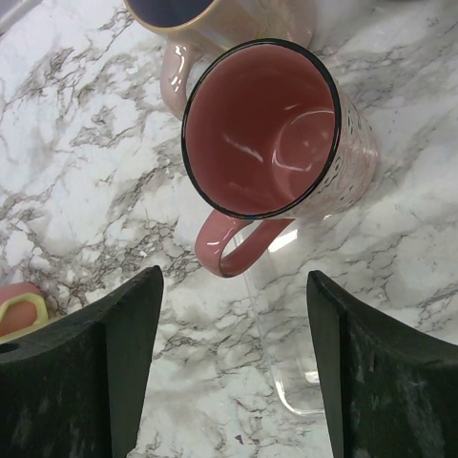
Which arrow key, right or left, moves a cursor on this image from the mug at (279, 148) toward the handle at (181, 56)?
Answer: left
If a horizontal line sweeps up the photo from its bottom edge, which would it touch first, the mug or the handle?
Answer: the mug
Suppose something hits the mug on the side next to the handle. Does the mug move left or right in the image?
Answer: right
